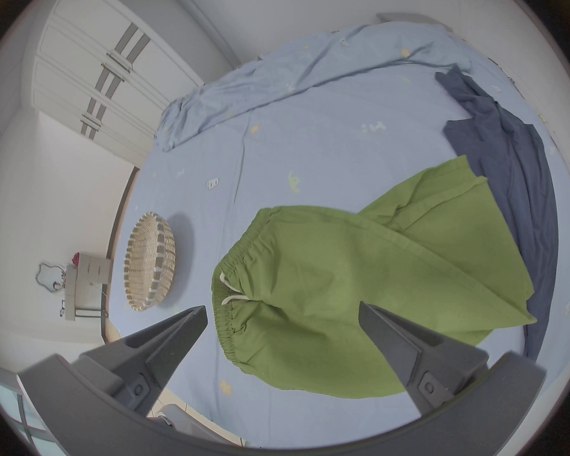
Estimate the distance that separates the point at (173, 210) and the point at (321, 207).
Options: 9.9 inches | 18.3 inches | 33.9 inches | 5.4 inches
18.3 inches
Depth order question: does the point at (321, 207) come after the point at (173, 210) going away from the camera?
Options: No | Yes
No
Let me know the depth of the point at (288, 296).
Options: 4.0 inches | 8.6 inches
8.6 inches
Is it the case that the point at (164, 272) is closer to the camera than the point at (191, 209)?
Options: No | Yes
Yes
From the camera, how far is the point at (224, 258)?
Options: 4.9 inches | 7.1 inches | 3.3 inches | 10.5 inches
10.5 inches
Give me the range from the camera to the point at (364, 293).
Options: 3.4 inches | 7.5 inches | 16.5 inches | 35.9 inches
7.5 inches
